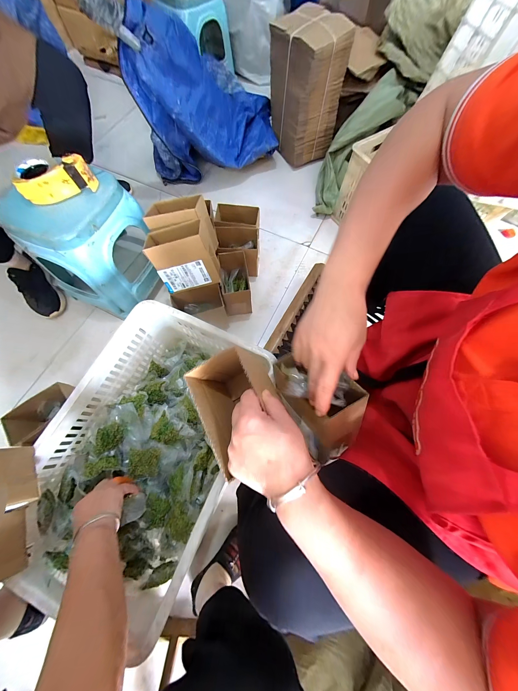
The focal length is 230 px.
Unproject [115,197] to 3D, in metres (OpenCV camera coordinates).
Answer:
(-0.385, -0.397, 0.618)

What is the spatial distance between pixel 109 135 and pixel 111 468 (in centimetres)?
139.3

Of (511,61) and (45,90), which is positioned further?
(45,90)

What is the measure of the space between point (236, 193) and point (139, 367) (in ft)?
3.06

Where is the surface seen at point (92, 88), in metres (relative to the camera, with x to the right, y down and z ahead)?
(-0.946, -1.461, 1.310)

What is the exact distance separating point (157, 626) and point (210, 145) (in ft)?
4.26

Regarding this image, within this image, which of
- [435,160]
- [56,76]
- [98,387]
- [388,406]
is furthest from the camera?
[56,76]

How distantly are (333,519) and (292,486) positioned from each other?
0.04 m

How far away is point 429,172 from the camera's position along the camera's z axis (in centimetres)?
25.0

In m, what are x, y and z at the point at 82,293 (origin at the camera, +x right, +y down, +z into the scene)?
(-0.571, -0.167, 0.743)

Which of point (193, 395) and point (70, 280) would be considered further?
point (70, 280)

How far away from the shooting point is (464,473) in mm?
200

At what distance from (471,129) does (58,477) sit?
81.1cm

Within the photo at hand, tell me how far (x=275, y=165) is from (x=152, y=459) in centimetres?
130.1

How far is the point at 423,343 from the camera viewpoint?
40.4cm

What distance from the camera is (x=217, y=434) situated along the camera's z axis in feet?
1.01

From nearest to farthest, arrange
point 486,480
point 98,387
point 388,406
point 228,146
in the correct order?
1. point 486,480
2. point 388,406
3. point 98,387
4. point 228,146

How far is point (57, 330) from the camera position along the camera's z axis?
2.689ft

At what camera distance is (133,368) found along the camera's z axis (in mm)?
578

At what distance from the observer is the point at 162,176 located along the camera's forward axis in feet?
3.38

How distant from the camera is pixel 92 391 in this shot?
48.4 centimetres

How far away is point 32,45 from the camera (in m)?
0.58

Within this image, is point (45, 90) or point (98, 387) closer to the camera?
point (98, 387)
